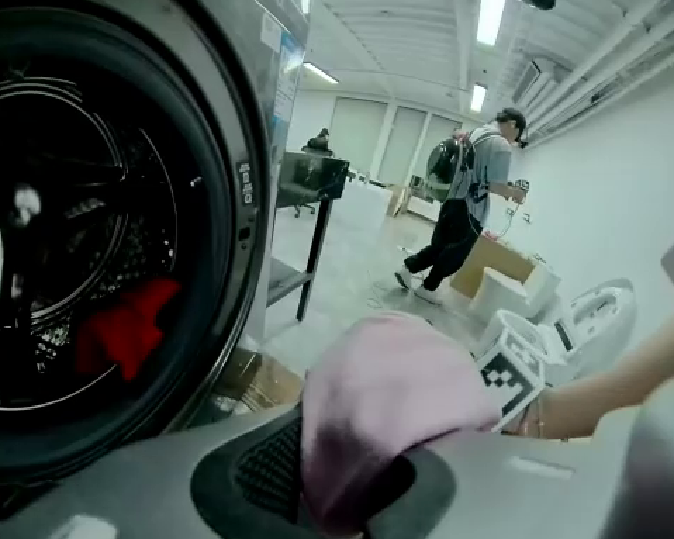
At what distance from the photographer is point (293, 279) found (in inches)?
36.04

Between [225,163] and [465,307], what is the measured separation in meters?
2.262

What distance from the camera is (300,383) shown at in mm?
567

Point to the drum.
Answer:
(26, 239)

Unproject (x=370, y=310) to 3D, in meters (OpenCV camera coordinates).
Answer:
(0.243, 0.287, 1.480)

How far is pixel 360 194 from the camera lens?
2.911m

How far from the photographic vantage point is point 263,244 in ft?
1.020

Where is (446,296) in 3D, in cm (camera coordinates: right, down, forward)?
(110.2, 24.4, 200.5)

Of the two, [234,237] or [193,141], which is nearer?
[193,141]

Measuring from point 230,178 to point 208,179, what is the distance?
0.094 feet

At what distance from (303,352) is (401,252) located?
2.022m

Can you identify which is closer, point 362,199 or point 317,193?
point 317,193

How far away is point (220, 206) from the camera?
21.1 centimetres

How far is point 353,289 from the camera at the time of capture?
165.6cm

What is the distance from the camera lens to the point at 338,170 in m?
0.734

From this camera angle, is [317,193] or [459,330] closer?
[317,193]

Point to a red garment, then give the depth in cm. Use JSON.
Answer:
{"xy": [125, 332], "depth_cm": 18.3}

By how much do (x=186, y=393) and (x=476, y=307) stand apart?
214.6 cm

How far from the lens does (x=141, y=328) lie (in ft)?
0.653
